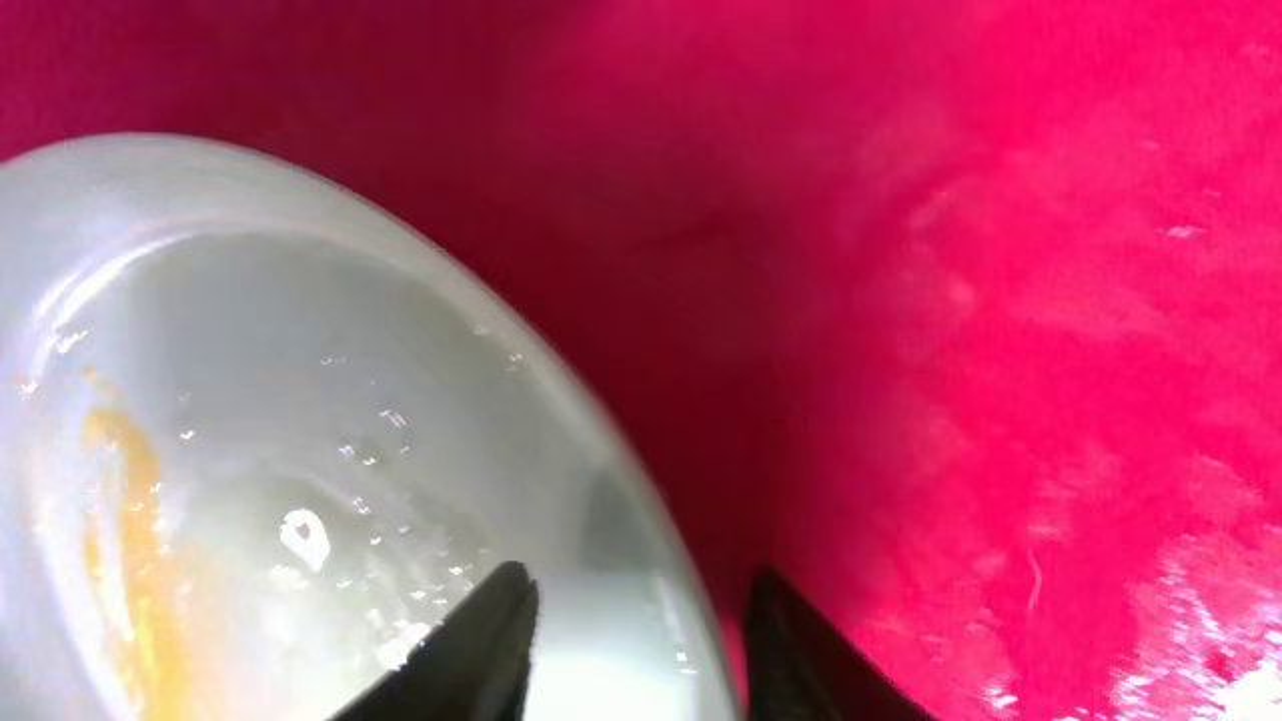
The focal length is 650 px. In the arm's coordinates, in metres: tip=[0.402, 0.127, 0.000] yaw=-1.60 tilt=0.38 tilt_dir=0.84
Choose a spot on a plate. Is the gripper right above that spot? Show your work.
Plate: at (261, 401)
Spot straight below the gripper: (639, 586)
Gap right in the picture ≈ -0.069 m
Gap up in the picture ≈ 0.023 m
Picture right, in the arm's axes = (cos(yaw), sin(yaw)) = (cos(-1.60), sin(-1.60)) = (-0.029, -1.000)
Picture up, in the arm's axes = (-sin(yaw), cos(yaw)) = (1.000, -0.029)
Move = gap right × picture right + gap up × picture up = -0.069 × (-0.029, -1.000) + 0.023 × (1.000, -0.029) = (0.025, 0.068) m
Goal = tip + move = (0.402, 0.127) + (0.025, 0.068) = (0.427, 0.195) m
Length of the move = √(0.025² + 0.068²) = 0.072 m
Lined up (within 0.02 m)? 0.072 ≥ 0.02, so no
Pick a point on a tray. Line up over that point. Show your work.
Tray: at (962, 301)
Spot straight below the gripper: (639, 586)
Gap right in the picture ≈ 0.041 m
Gap up in the picture ≈ 0.044 m
Picture right, in the arm's axes = (cos(yaw), sin(yaw)) = (cos(-1.60), sin(-1.60)) = (-0.029, -1.000)
Picture up, in the arm's axes = (-sin(yaw), cos(yaw)) = (1.000, -0.029)
Move = gap right × picture right + gap up × picture up = 0.041 × (-0.029, -1.000) + 0.044 × (1.000, -0.029) = (0.043, -0.042) m
Goal = tip + move = (0.402, 0.127) + (0.043, -0.042) = (0.445, 0.085) m
Length of the move = √(0.043² + (-0.042)²) = 0.060 m
Already lined up (within 0.02 m)? 0.060 ≥ 0.02, so no
